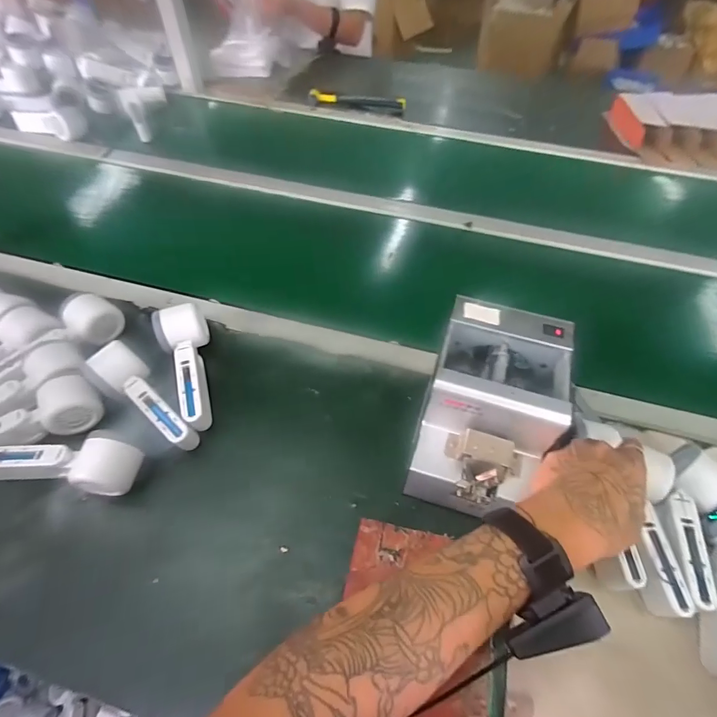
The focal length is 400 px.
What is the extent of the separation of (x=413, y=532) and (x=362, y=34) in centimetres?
156.4

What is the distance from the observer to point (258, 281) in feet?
4.814

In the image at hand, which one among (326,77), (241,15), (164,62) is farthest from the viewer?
(326,77)

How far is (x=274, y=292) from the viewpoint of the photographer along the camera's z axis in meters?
1.499

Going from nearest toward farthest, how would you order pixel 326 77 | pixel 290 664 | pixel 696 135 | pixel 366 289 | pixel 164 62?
pixel 290 664 → pixel 696 135 → pixel 164 62 → pixel 326 77 → pixel 366 289

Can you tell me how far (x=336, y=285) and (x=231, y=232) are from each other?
0.425m

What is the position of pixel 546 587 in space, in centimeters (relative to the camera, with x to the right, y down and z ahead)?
(13.2, 16.1, 28.0)

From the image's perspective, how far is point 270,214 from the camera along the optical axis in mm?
1422

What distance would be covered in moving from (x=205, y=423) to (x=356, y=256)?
3.861 ft

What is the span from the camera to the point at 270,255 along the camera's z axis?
4.823 ft

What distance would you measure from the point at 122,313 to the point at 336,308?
3.614ft

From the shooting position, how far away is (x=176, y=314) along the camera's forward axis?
20.29 inches

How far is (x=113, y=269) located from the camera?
1194 millimetres

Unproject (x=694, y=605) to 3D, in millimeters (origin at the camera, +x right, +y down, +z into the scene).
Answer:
(303, 223, 357)

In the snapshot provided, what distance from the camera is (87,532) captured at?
0.444m

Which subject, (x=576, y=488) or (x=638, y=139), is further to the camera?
(x=638, y=139)

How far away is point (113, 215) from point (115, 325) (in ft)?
2.601

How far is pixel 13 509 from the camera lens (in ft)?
1.471

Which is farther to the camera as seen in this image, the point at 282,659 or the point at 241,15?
the point at 241,15

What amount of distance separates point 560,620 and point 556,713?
12.5cm

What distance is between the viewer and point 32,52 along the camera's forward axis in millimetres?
919

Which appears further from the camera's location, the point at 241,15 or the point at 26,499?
the point at 241,15

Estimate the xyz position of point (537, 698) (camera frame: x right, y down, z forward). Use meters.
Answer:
(0.155, 0.293, 0.344)
